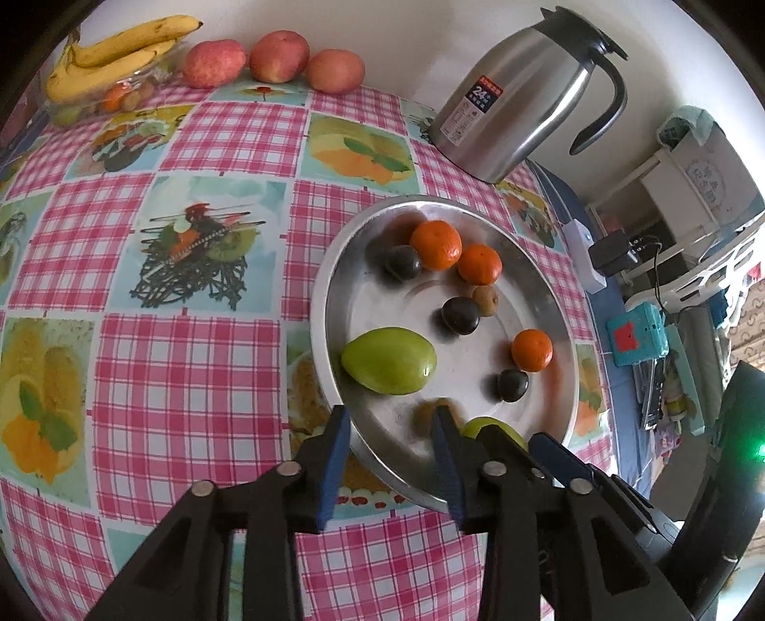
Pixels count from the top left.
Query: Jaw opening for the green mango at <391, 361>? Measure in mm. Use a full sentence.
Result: The green mango at <391, 361> is approximately 51 millimeters in width.
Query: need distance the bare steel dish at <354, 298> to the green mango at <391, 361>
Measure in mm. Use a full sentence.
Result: The 3D distance between the bare steel dish at <354, 298> and the green mango at <391, 361> comes to 56 millimeters.
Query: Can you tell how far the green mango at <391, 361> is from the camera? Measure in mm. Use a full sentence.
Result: The camera sees the green mango at <391, 361> at a depth of 155 millimeters.
